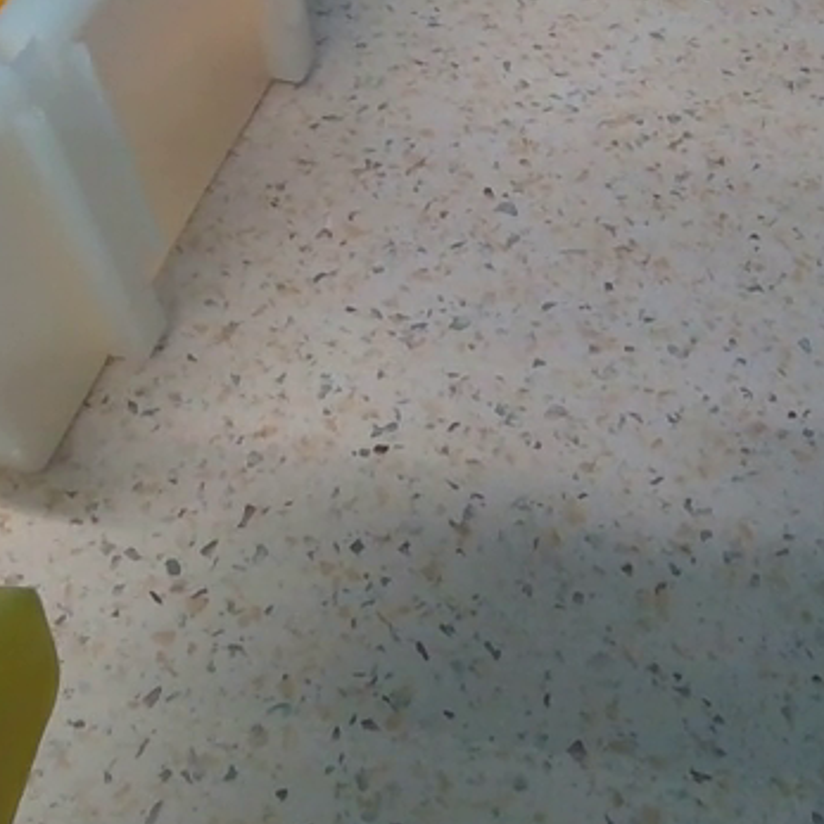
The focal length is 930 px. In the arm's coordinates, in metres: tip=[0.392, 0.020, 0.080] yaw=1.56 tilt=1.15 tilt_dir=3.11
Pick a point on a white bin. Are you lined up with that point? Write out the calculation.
White bin: at (60, 155)
Spot straight below the gripper: (488, 788)
Gap right in the picture ≈ -0.068 m
Gap up in the picture ≈ 0.072 m
Picture right, in the arm's axes = (cos(yaw), sin(yaw)) = (cos(1.56), sin(1.56)) = (0.011, 1.000)
Picture up, in the arm's axes = (-sin(yaw), cos(yaw)) = (-1.000, 0.011)
Move = gap right × picture right + gap up × picture up = -0.068 × (0.011, 1.000) + 0.072 × (-1.000, 0.011) = (-0.073, -0.067) m
Target = tip + move = (0.392, 0.020) + (-0.073, -0.067) = (0.319, -0.047) m
Length of the move = √((-0.073)² + (-0.067)²) = 0.099 m
Lined up (within 0.02 m)? 0.099 ≥ 0.02, so no
